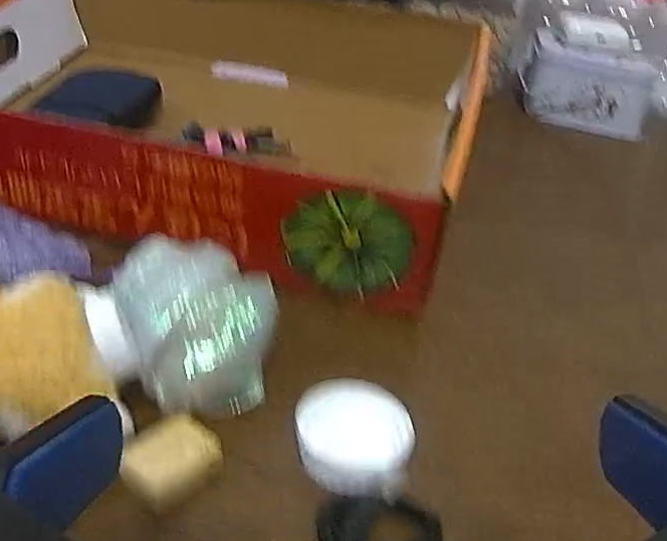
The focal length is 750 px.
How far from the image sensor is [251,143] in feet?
1.387

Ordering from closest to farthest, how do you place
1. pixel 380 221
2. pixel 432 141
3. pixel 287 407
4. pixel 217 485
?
1. pixel 217 485
2. pixel 287 407
3. pixel 380 221
4. pixel 432 141

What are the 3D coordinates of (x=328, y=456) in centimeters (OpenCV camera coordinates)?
(-0.2, 6.2, 24.6)

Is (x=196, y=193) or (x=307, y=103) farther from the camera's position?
(x=307, y=103)

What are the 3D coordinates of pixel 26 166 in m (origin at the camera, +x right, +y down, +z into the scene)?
(-0.151, -0.049, 0.344)

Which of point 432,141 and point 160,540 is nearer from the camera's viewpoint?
point 160,540

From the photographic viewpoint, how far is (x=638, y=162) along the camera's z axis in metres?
0.548

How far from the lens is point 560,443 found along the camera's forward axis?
287mm

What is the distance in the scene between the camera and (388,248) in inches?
12.58

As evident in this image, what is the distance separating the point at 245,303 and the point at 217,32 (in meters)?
0.316

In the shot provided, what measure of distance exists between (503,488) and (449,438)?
0.031 m

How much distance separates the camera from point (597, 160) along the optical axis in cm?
54.3

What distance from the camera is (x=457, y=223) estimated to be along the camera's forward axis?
430 millimetres

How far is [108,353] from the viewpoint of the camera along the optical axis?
239mm

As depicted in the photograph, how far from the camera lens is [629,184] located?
0.511 metres

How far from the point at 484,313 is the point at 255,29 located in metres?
0.278

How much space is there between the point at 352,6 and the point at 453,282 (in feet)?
0.718

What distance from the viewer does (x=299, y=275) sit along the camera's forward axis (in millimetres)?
342

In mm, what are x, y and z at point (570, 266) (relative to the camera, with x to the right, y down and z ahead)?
(131, -1, 404)

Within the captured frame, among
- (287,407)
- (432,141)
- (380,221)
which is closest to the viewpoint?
(287,407)

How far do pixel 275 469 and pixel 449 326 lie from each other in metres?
0.121

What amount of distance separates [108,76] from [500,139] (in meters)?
0.288

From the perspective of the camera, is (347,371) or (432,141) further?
(432,141)
